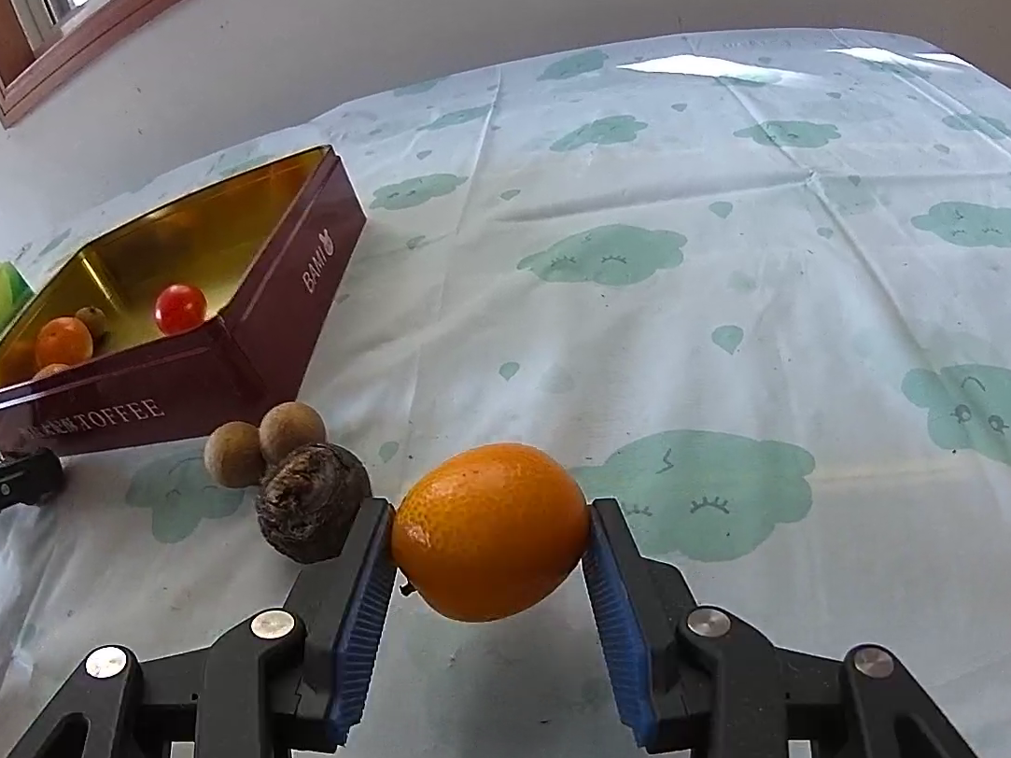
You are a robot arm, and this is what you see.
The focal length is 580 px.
Turn this picture through a full turn: is the small brown fruit at <235, 459> then on the right or left of it? Format: JSON
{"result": "left"}
If pixels are streamed from the bottom row upward, does the small brown fruit at <235, 459> arrive before the red tomato at <183, 303>? Format: JSON
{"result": "yes"}
Suppose a light puff of air blows the orange at <494, 526> slightly toward the camera's right. Do the orange at <494, 526> and the small dark round fruit at <313, 498> end up closer together or further apart? Format: JSON
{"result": "further apart"}
Suppose the picture is spun 180°: on which side of the orange at <494, 526> does the red tomato at <183, 303> land, left or right? Format: JSON
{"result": "right"}
If objects in the photo were listed from top to bottom, which of the orange at <494, 526> or the red tomato at <183, 303> would come earlier? Format: JSON
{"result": "the red tomato"}
